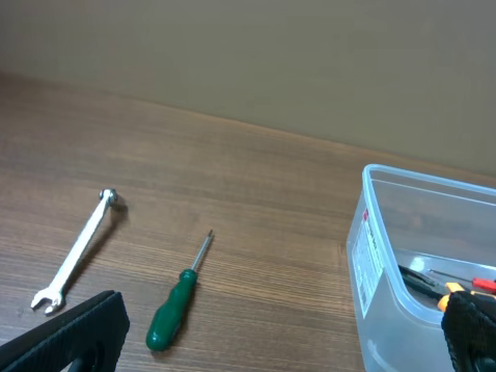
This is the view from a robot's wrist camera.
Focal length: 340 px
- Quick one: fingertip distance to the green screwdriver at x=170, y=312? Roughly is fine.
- 0.19 m
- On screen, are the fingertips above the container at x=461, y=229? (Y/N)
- N
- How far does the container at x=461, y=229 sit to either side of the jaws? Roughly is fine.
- right: 0.19 m
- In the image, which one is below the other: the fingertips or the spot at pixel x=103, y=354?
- the spot at pixel x=103, y=354
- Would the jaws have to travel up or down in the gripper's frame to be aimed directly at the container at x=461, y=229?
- down
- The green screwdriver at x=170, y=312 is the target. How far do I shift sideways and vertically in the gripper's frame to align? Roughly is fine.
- left: 0.09 m, down: 0.12 m
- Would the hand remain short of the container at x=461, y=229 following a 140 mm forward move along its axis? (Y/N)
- Y
